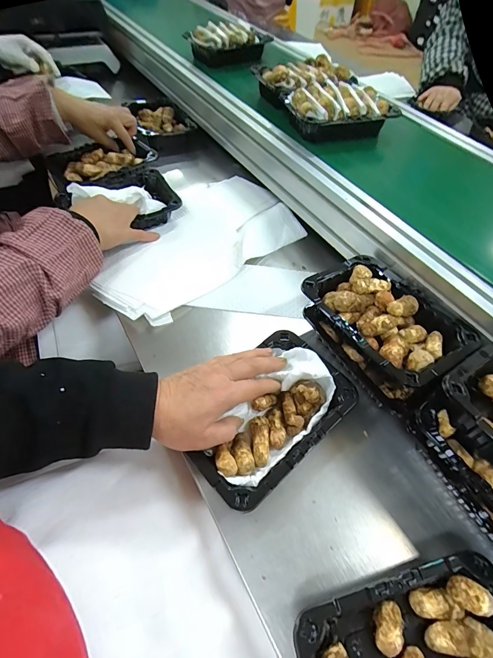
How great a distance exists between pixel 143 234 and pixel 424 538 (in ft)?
1.800

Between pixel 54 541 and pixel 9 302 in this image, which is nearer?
pixel 54 541

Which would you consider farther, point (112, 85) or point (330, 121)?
point (112, 85)

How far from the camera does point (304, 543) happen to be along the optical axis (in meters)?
0.328

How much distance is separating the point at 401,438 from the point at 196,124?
76.3 cm

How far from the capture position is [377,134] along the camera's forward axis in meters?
0.605

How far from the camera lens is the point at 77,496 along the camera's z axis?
34.3 centimetres

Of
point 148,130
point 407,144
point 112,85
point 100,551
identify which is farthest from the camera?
point 112,85

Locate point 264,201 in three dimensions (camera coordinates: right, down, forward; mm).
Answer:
(35, -243, 634)

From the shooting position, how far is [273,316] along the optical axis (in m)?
0.496

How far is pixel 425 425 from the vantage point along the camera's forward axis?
33.5cm

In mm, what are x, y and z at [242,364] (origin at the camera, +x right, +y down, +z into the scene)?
(-4, 39, 359)

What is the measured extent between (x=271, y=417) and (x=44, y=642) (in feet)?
0.833

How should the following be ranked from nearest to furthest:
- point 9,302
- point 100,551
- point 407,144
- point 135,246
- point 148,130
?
point 100,551, point 9,302, point 135,246, point 407,144, point 148,130

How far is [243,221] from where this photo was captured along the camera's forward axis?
1.949 ft

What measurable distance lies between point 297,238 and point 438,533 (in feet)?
1.521

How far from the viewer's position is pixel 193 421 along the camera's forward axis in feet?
1.031

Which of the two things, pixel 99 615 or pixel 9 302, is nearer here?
pixel 99 615

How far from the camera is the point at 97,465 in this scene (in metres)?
0.364

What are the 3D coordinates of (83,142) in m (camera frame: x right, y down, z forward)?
(-0.312, -0.358, 0.638)

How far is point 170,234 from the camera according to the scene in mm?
575

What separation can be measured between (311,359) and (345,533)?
180 mm

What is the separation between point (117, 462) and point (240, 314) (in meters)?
0.251
